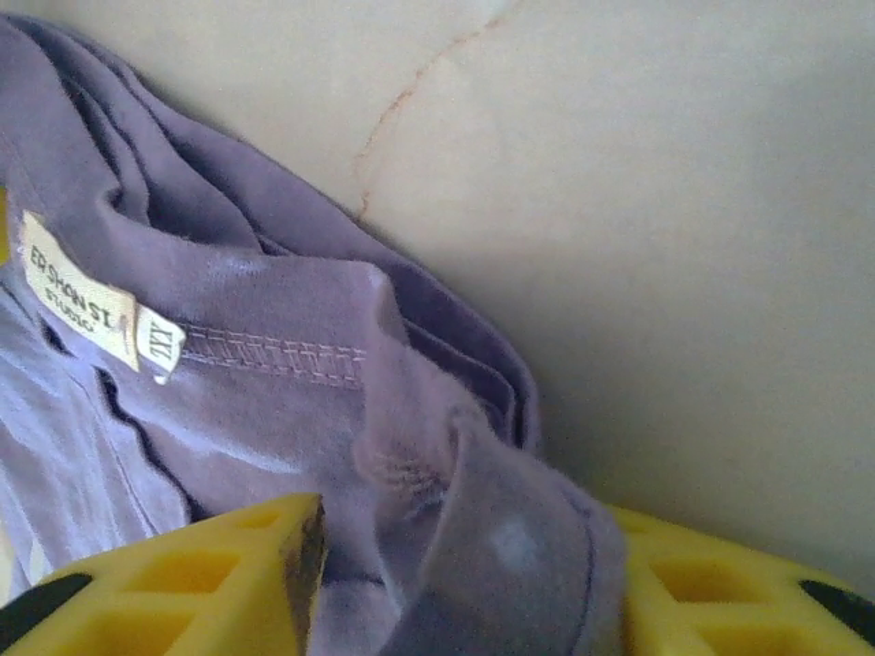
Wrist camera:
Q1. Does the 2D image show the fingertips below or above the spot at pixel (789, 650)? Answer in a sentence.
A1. The fingertips appear above the spot at pixel (789, 650) in the 2D image.

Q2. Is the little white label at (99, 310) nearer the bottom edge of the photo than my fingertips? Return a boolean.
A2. False.

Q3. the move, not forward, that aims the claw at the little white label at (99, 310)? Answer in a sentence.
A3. That's 61mm left and 32mm up.

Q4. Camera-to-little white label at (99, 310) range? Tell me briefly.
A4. Close to 95mm.

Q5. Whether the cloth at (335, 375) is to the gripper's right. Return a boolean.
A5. false

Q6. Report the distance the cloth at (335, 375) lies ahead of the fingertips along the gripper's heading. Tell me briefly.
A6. Looks like 8mm.

